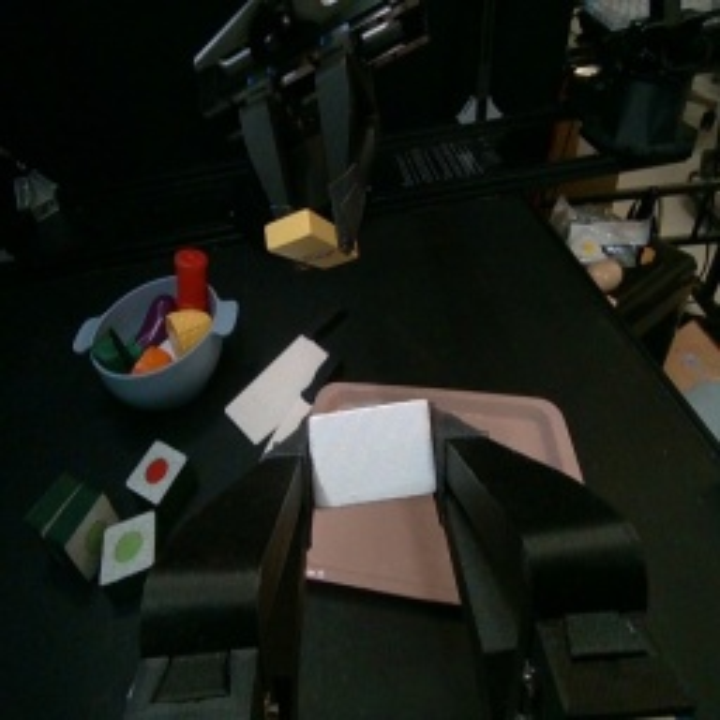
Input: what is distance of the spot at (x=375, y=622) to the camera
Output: 30.6cm.
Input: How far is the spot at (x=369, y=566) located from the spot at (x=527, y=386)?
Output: 20.7cm.
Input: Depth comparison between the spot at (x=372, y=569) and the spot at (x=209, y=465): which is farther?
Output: The spot at (x=209, y=465).
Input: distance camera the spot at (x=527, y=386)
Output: 42.5cm.
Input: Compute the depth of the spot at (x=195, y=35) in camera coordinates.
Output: 67.8cm.
